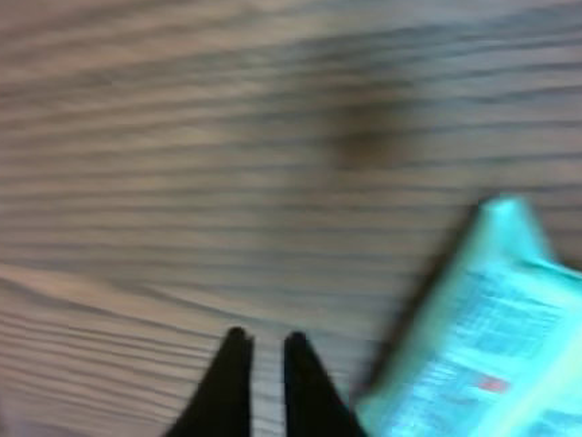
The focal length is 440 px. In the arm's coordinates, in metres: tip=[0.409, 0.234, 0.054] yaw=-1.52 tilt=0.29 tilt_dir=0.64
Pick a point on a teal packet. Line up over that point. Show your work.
Teal packet: at (554, 343)
Spot straight below the gripper: (308, 260)
Gap right in the picture ≈ 0.071 m
Gap up in the picture ≈ -0.012 m
Picture right, in the arm's axes = (cos(yaw), sin(yaw)) = (cos(-1.52), sin(-1.52)) = (0.051, -0.999)
Picture up, in the arm's axes = (-sin(yaw), cos(yaw)) = (0.999, 0.051)
Move = gap right × picture right + gap up × picture up = 0.071 × (0.051, -0.999) + (-0.012) × (0.999, 0.051) = (-0.008, -0.072) m
Goal = tip + move = (0.409, 0.234) + (-0.008, -0.072) = (0.401, 0.162) m
Length of the move = √((-0.008)² + (-0.072)²) = 0.072 m
Lined up before moving (within 0.02 m)? 0.072 ≥ 0.02, so no
